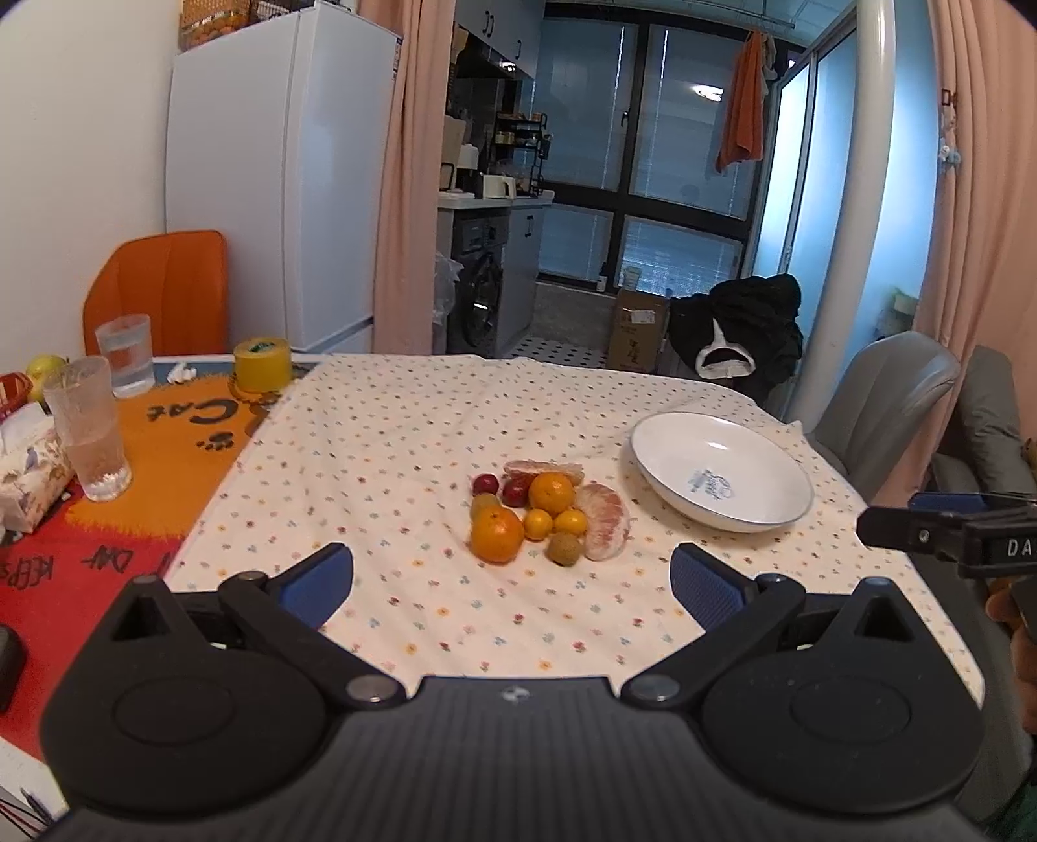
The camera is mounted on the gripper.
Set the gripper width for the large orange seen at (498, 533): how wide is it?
In reality, the large orange seen at (498, 533) is 40mm wide.

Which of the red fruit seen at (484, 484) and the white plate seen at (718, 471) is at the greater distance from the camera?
Of the red fruit seen at (484, 484) and the white plate seen at (718, 471), the camera is farther from the white plate.

